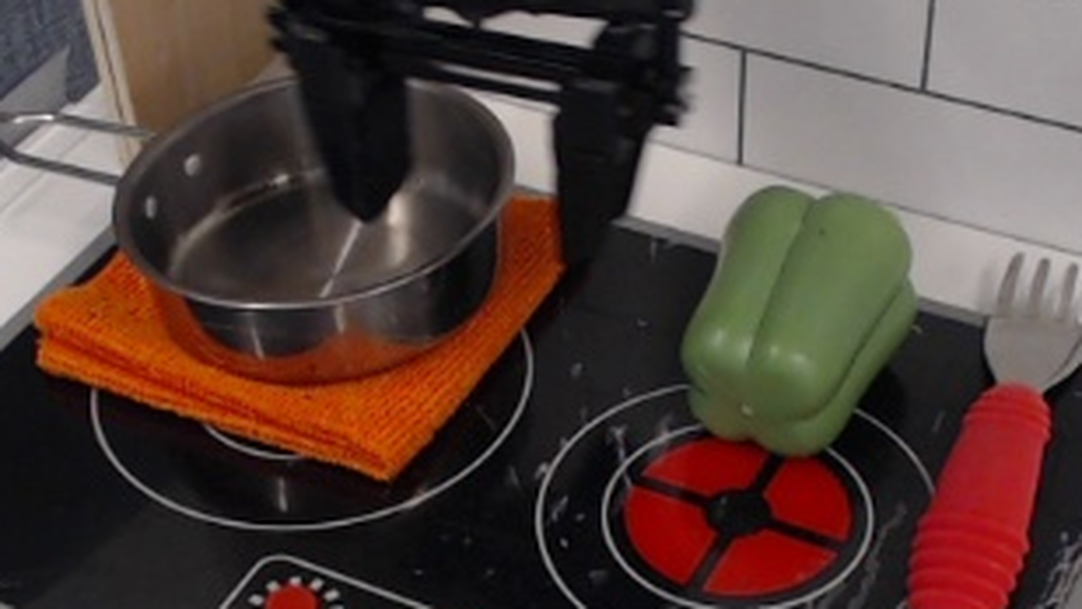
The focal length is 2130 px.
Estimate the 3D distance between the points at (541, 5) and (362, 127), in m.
0.061
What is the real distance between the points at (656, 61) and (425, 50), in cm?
5.5
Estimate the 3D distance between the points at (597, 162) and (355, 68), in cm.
6.0
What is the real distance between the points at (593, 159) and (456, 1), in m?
0.045
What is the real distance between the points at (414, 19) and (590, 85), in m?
0.052
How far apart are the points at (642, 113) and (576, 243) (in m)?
0.036
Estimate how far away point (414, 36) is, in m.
0.479
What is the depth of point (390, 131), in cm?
51.0
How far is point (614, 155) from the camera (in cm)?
46.8
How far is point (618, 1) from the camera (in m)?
0.453
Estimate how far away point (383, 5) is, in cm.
48.9
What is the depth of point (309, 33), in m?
0.476
